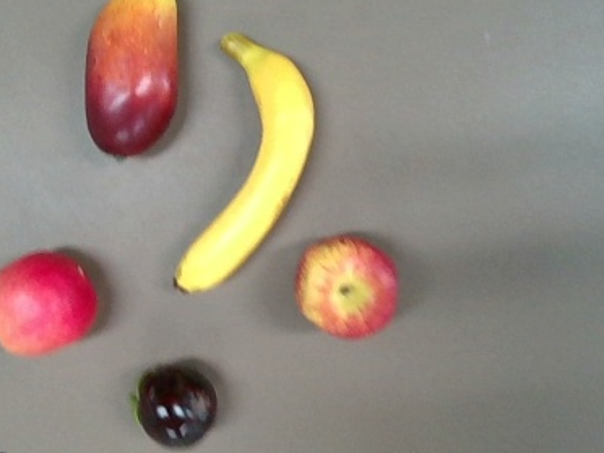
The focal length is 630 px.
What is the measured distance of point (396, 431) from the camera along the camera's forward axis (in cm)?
49.9

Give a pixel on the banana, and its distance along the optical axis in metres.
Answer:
(262, 171), 0.441 metres

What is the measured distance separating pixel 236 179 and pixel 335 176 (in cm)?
7.5

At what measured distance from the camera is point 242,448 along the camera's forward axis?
497 mm

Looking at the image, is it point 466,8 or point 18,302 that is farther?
point 466,8

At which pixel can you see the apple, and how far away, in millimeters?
(348, 288), 419 millimeters

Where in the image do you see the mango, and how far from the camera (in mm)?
(133,65), 414 mm

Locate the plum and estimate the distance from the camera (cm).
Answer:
[177,401], 44.0 cm

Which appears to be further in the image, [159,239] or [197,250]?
[159,239]

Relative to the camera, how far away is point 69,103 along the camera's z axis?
46.9 cm

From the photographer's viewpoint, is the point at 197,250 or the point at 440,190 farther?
the point at 440,190

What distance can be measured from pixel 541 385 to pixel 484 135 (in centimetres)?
19.6

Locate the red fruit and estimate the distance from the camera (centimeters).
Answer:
[41, 302], 42.0 centimeters

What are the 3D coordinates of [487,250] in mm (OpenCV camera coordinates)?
(138, 19, 488)

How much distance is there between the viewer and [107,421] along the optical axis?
19.38 inches

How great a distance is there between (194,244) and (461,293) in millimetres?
207

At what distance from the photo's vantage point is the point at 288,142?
17.26 inches

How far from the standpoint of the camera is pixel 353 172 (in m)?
0.48

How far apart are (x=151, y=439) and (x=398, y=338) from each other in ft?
0.70

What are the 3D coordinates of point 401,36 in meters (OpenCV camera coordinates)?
(0.071, -0.138, 0.473)

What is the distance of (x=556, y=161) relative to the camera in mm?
484

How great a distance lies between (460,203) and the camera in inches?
19.08
